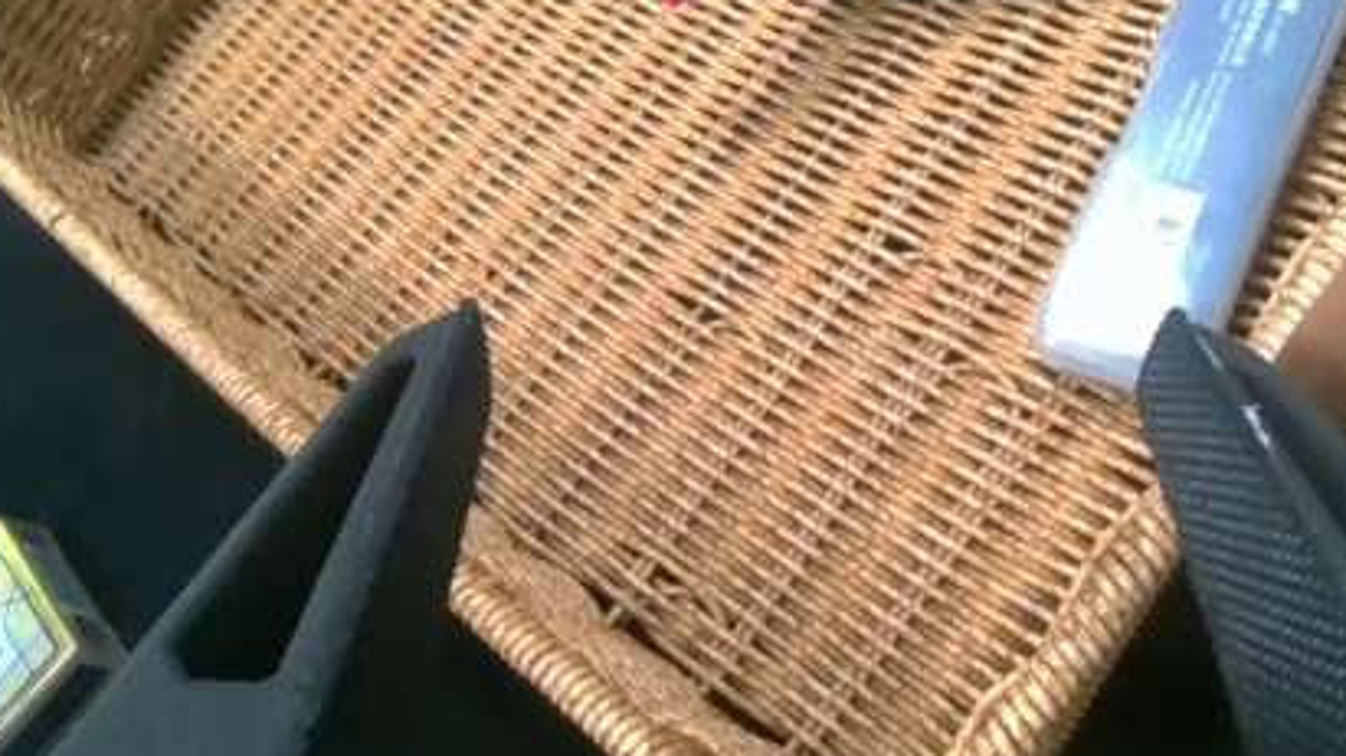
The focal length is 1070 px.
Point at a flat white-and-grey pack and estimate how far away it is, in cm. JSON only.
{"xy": [1216, 80], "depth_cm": 23.8}
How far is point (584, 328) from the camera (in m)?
0.284
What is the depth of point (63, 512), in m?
0.319
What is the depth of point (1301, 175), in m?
0.244
